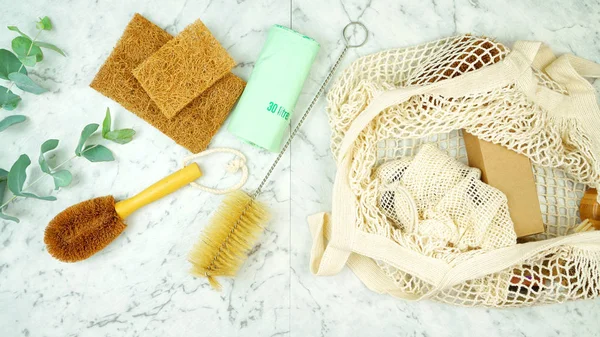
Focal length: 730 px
Tell me the distance between the camera and the brown cardboard packaging. Measure in centimetres.
Answer: 67.1 cm.
If I drew a straight line from the brown cardboard packaging at (508,181) to the long wire loop handle at (314,99), how long would it be? Measure in centimetres.
Answer: Just about 19.4 cm.
Not the pixel distance, the real one: how far is the tan loofah sponge at (140,102) from the beige cotton string at (229,168)? Measure in centimetres.
Answer: ~10.2 cm
Say the depth of the spot at pixel (470,27). Measure in centimetres.
Answer: Around 71.1 cm.
Tell me the distance from the viewpoint to the long wire loop handle at (314,99). Measure in centimetres.
Answer: About 68.4 cm from the camera.
In this picture, how far from the camera is the tan loofah sponge at (140,102)? Measure in centimetres.
Answer: It's roughly 67.2 cm from the lens.
Judging from the image, how far is the spot at pixel (236,98) from the spot at pixel (382,52)? Measure in centimetres.
Answer: About 14.4 cm apart.
